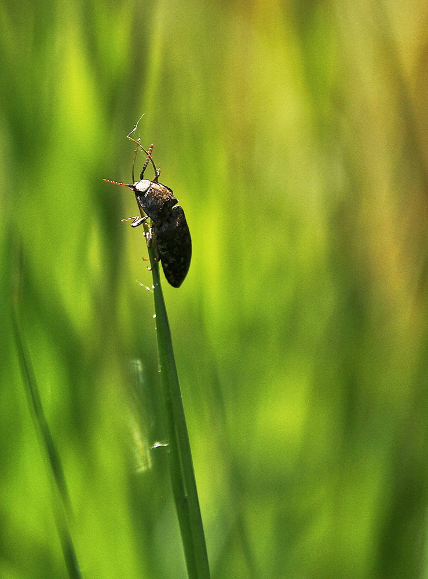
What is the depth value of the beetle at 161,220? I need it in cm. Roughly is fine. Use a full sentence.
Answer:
Along the camera's viewing axis, the beetle at 161,220 is 10 cm out.
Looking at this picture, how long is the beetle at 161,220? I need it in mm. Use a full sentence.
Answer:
The estimated length of the beetle at 161,220 is 18 mm.
